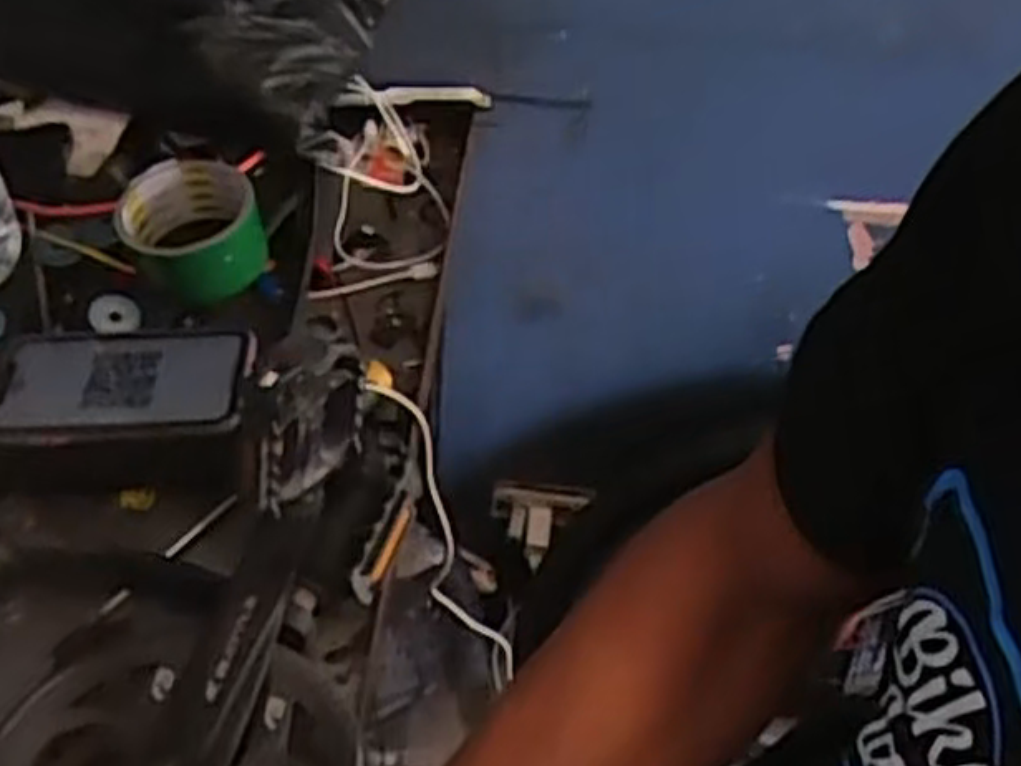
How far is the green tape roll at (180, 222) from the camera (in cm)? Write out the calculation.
Endpoints: (115, 230), (266, 231)
True size ≈ 9.6 cm
Apparent size = √((266 − 115)² + (231 − 230)²) = 151 px
Focal length ≈ 1170 px
Distance = focal length × true size ÷ apparent size = 1170 × 9.6 ÷ 151 = 74.4 cm
